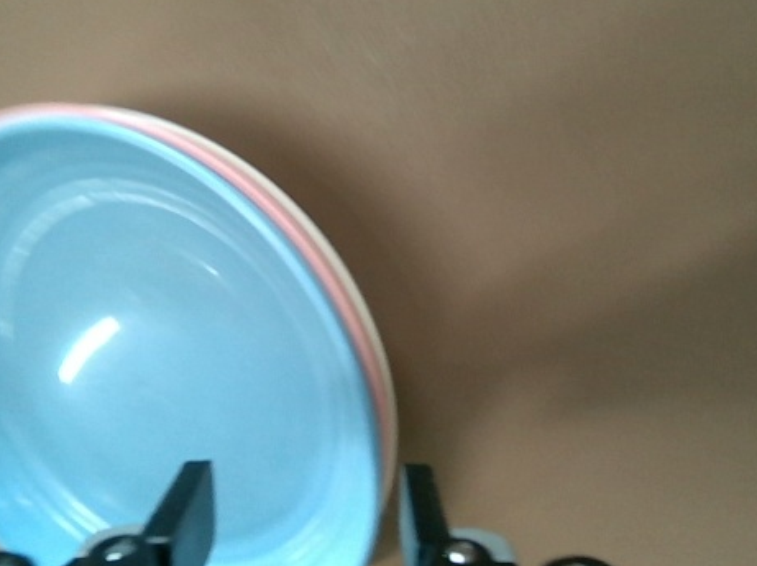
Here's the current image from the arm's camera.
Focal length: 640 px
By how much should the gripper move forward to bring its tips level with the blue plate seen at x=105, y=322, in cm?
7.3 cm
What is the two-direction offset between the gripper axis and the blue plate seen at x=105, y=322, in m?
Left: 0.078 m and up: 0.032 m
